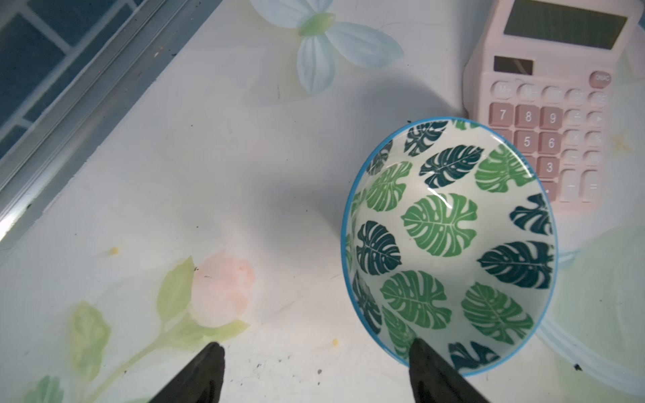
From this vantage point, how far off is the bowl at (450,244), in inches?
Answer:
6.3 inches
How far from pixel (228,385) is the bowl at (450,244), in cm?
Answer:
17.2 centimeters
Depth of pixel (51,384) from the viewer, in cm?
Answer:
13.1 centimeters
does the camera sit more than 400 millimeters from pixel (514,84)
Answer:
no
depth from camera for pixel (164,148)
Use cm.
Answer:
15.0 centimeters
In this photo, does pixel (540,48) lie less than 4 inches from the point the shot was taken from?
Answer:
no
